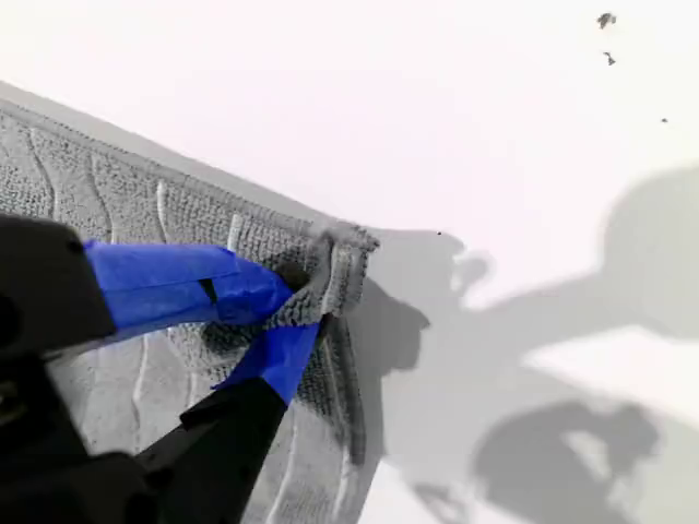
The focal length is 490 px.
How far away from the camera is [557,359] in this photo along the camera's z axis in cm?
15.0

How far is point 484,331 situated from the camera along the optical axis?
157mm

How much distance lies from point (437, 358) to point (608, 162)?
79 millimetres

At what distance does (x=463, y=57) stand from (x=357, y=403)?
118mm

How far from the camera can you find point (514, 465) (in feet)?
0.55

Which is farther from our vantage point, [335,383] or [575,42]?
[335,383]

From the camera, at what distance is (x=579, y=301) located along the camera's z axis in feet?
0.47

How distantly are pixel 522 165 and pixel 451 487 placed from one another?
11.7 centimetres

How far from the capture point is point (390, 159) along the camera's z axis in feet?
0.50

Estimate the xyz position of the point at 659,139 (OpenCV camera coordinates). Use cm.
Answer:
(7.6, -3.0, 12.3)

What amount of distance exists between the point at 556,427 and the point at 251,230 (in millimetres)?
114

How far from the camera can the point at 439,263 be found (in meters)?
0.15

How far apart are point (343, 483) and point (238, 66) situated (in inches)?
5.96

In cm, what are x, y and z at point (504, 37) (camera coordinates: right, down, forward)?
(3.9, -5.8, 12.8)

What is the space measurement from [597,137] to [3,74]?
0.696 feet

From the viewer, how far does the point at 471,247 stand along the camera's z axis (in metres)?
0.15

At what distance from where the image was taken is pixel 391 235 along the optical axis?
15.9 centimetres

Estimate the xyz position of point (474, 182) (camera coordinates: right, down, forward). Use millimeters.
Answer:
(36, -23, 147)

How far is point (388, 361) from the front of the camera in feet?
0.56
